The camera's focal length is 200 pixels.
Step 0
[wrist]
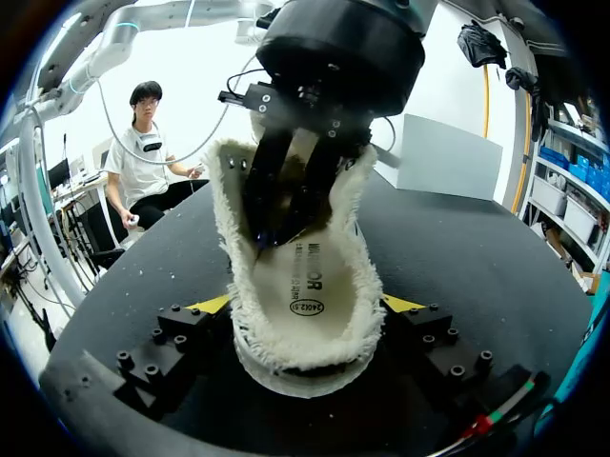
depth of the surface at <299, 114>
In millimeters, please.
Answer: 107 mm
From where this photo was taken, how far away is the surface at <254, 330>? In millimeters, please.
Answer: 64 mm
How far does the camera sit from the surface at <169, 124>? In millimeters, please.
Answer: 1244 mm
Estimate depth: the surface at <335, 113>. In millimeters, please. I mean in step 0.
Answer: 105 mm
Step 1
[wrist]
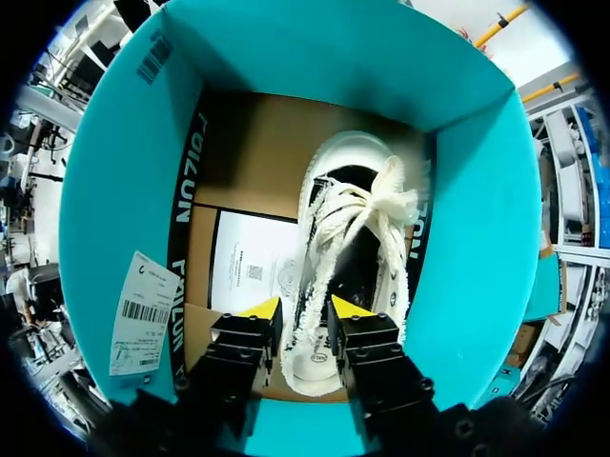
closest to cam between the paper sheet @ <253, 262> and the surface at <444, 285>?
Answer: the surface at <444, 285>
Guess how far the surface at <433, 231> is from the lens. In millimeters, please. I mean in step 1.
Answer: 172 mm
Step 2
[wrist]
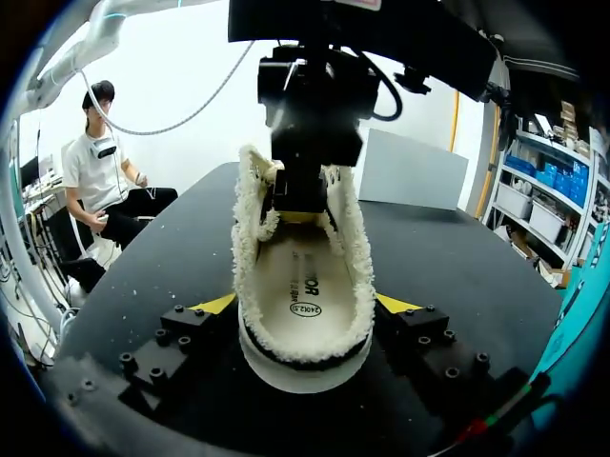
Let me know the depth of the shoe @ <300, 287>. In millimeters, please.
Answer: 121 mm
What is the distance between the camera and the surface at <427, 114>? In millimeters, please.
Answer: 1290 mm
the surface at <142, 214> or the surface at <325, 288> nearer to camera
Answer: the surface at <325, 288>
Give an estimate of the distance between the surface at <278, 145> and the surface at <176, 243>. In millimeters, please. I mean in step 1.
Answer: 145 mm
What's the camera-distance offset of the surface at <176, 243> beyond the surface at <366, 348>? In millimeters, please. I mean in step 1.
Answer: 98 mm
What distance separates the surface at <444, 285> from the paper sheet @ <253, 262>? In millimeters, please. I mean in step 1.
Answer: 189 mm
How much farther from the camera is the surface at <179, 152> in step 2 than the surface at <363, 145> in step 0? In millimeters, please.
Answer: 1127 mm
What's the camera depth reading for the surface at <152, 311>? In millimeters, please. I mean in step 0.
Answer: 104 mm
